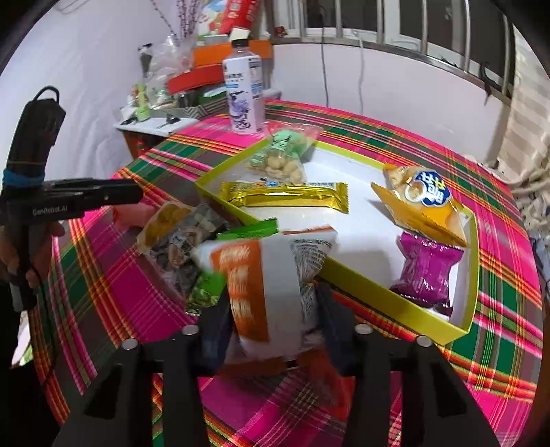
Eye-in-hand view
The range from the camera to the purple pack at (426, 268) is 0.124 metres.
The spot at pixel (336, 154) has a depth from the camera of 0.247 metres.
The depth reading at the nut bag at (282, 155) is 0.220 metres.
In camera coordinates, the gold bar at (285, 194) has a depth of 0.205 metres.
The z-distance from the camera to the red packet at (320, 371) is 0.117 metres.
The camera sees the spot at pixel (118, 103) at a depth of 0.709 metres.
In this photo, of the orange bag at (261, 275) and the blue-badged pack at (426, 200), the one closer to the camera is the orange bag.
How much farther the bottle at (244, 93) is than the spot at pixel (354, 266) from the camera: 0.129 metres.
